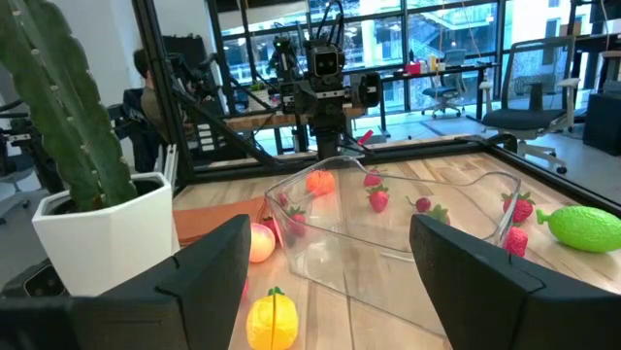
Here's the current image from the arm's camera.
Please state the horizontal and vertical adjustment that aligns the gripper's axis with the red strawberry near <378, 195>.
9.2 centimetres right, 13.8 centimetres down
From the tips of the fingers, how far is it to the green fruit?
39.5 centimetres
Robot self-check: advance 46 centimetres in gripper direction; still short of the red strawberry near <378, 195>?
no
